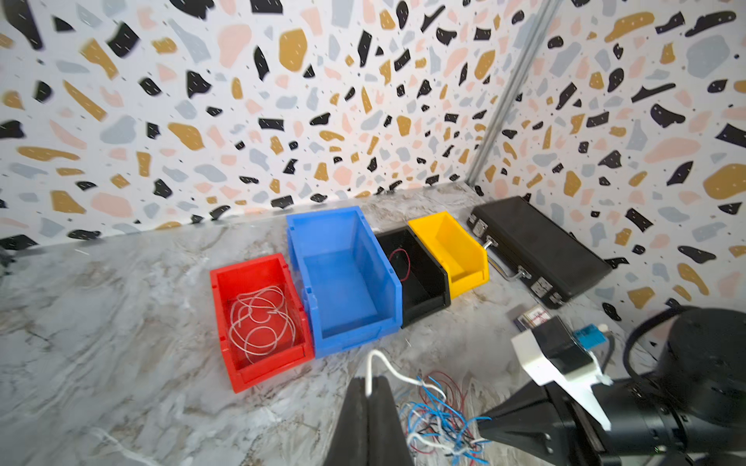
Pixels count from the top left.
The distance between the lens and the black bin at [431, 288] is 21.4 inches.
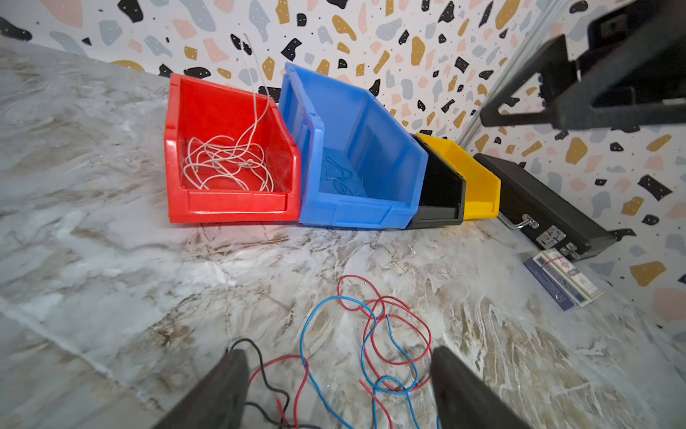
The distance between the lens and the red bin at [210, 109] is 12.2 inches.
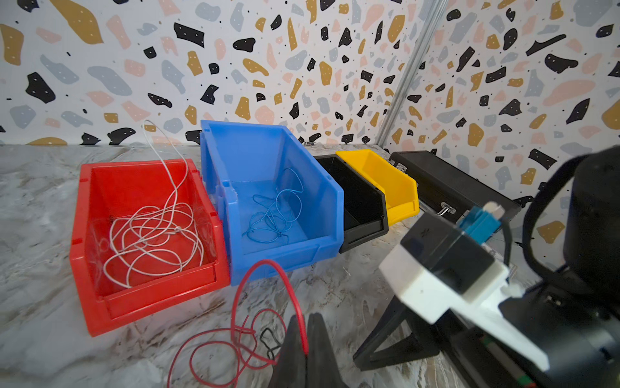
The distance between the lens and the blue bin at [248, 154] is 15.8 inches.
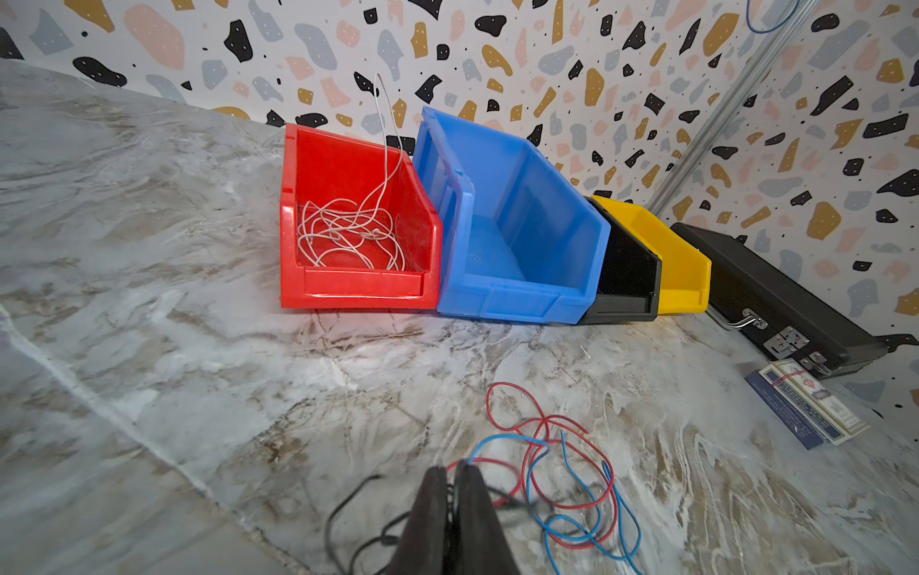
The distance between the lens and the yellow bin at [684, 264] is 18.0 inches.
